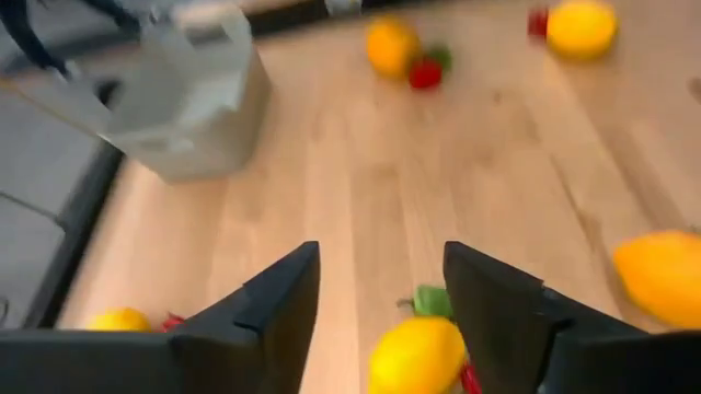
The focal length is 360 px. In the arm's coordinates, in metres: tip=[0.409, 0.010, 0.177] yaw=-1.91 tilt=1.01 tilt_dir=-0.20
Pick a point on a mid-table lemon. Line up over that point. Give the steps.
Mid-table lemon: at (416, 356)
Where the gripper would land: (420, 362)
Gap right in the image ≈ -0.002 m
Gap up in the image ≈ 0.003 m
Image right, in the arm's axes = (cos(yaw), sin(yaw)) = (cos(-1.91), sin(-1.91)) = (-0.333, -0.943)
Image up, in the arm's axes = (-sin(yaw), cos(yaw)) = (0.943, -0.333)
Move = gap right · image right + gap up · image up = -0.002 · (-0.333, -0.943) + 0.003 · (0.943, -0.333) = (0.003, 0.001) m
New position = tip + move = (0.409, 0.010) + (0.003, 0.001) = (0.412, 0.011) m
Distance to move = √(0.003² + 0.001²) = 0.003 m
Already lined up (within 0.02 m)? 0.003 < 0.02, so yes
